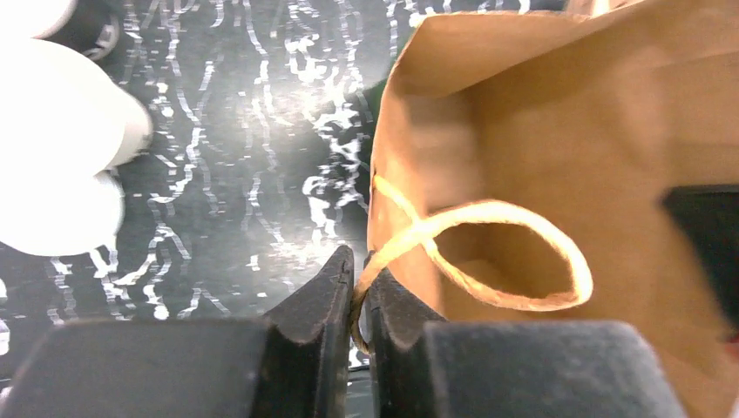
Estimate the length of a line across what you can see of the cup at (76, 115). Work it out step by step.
True size ≈ 7.7 cm
Edges: (76, 52), (76, 178)
Size in pixels = 178 - 52 = 126 px
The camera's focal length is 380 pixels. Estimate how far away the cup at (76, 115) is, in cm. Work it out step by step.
Depth = focal length * true size / size in pixels = 380 * 7.7 / 126 = 23.2 cm
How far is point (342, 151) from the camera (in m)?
0.385
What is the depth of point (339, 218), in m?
0.395
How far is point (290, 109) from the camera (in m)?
0.368
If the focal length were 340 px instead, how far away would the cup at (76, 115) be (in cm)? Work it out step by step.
Depth = focal length * true size / size in pixels = 340 * 7.7 / 126 = 20.8 cm
